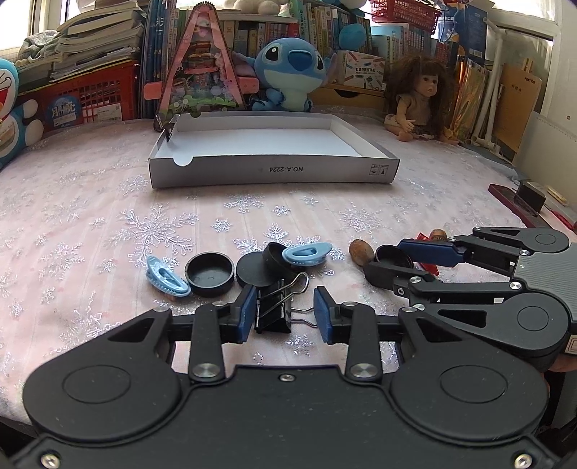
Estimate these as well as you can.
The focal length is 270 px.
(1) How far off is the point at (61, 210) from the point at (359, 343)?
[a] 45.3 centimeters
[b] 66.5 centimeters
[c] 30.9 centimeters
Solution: [c]
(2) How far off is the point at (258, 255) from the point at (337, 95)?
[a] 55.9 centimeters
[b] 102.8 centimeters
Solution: [a]
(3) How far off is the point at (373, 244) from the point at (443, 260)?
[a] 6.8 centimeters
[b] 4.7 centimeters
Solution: [a]
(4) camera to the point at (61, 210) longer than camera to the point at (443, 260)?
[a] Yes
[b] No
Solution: [a]
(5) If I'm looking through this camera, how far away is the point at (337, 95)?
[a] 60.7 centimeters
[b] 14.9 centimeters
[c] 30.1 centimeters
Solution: [a]
